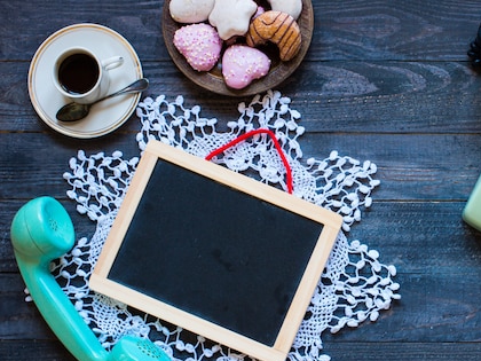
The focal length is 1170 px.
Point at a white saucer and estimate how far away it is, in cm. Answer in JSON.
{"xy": [118, 80], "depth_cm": 120.4}
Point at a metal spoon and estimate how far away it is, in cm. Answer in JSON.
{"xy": [84, 109], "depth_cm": 119.5}
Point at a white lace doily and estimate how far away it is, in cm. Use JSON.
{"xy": [195, 356], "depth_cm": 121.3}
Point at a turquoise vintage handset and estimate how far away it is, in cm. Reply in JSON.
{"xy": [63, 318], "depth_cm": 117.6}
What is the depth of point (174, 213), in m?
1.207
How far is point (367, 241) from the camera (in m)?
1.230
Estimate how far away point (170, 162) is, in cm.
120.1
